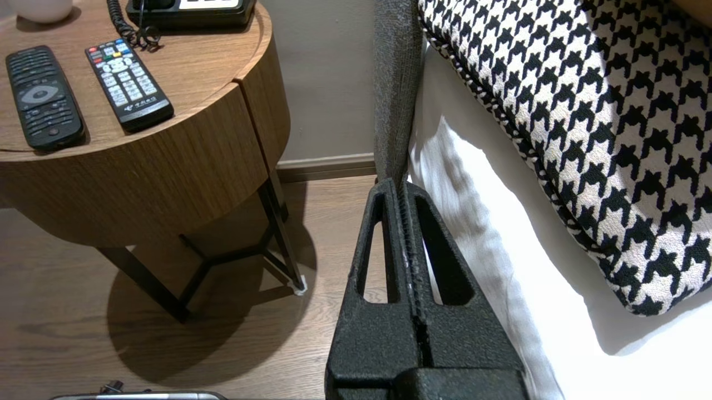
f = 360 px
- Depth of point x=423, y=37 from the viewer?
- Roughly 451 mm.
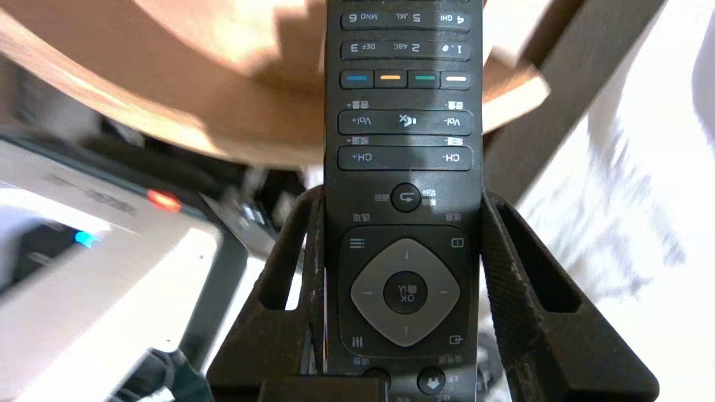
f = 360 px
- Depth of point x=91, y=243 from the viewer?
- Roughly 245 mm.
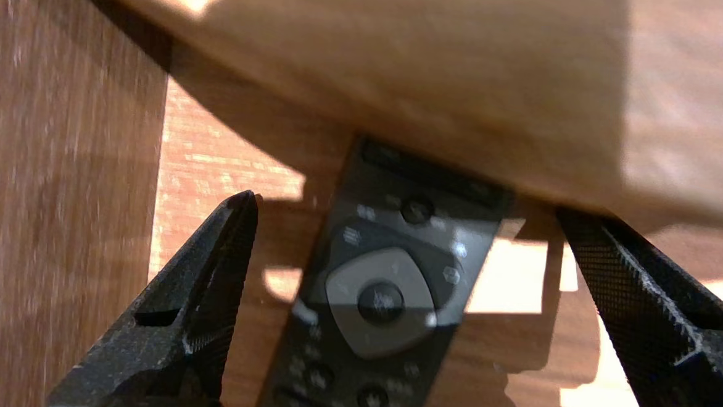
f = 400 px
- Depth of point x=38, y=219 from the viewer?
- Roughly 105 mm.
